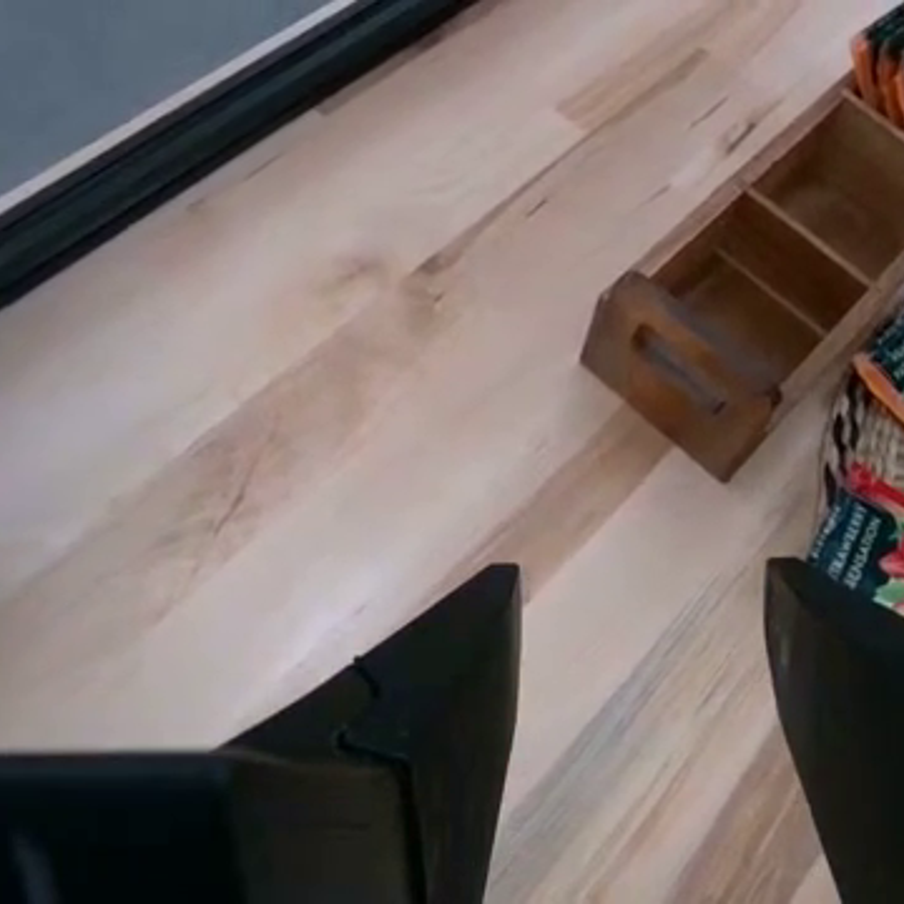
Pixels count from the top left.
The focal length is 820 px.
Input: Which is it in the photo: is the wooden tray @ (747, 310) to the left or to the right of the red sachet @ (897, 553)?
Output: Left.
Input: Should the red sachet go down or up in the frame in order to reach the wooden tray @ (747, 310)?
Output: Up.
